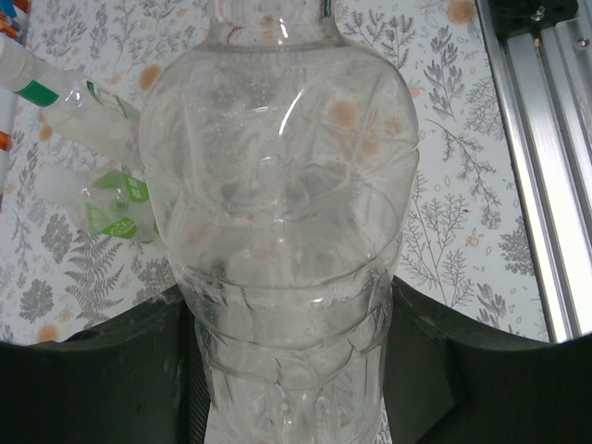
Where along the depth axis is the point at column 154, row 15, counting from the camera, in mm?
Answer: 547 mm
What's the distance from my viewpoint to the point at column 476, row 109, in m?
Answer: 0.364 m
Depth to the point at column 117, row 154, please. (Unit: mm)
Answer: 436 mm
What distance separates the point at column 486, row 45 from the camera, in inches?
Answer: 14.8 in
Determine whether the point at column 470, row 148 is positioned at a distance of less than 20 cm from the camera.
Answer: Nope
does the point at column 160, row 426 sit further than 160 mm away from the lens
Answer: Nope
